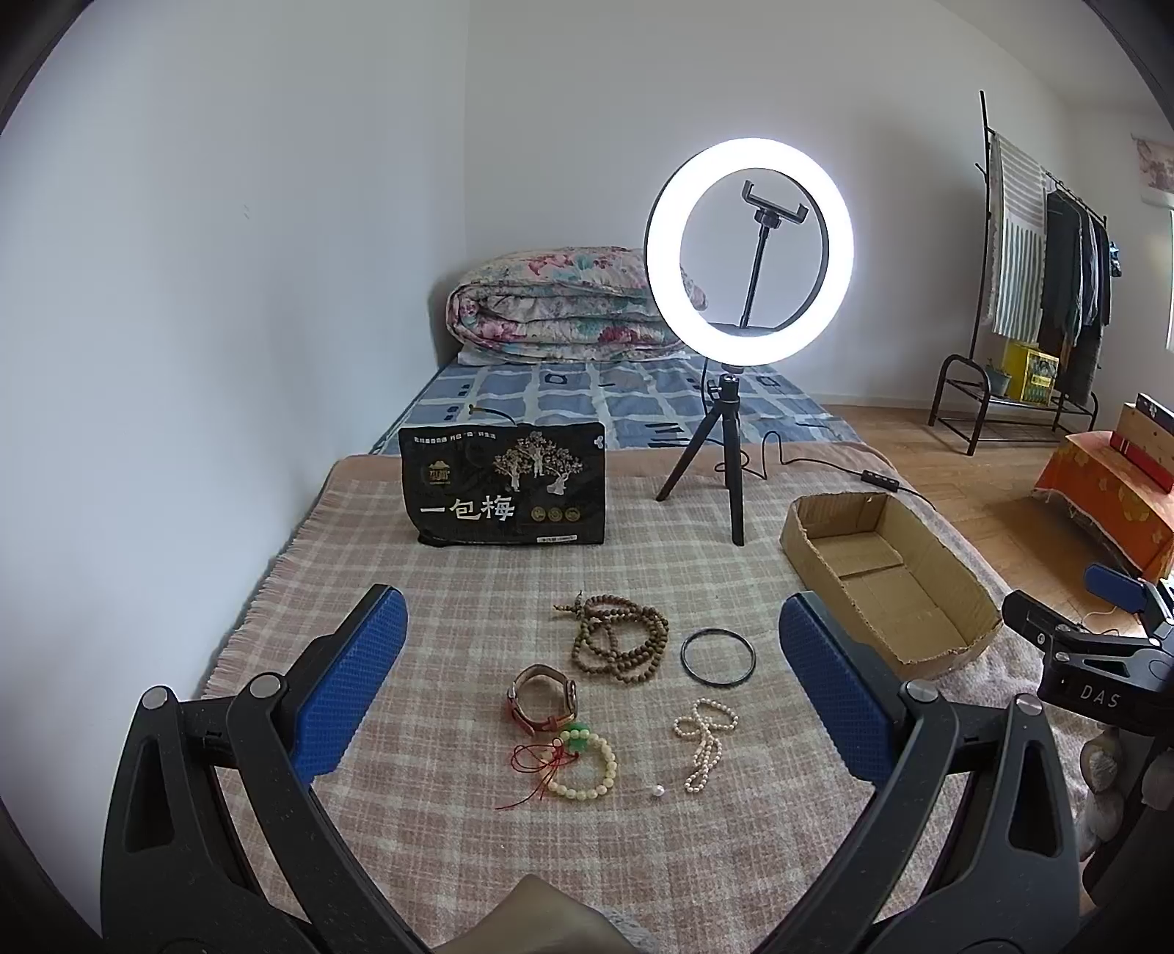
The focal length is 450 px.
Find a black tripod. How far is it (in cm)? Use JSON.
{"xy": [768, 216], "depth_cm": 38.7}
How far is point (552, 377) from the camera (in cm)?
115.6
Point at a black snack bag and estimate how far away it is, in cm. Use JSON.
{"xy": [475, 481], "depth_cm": 50.5}
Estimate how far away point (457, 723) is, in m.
0.315
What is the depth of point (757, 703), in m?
0.329
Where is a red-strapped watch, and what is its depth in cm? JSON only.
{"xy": [552, 723], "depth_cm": 30.8}
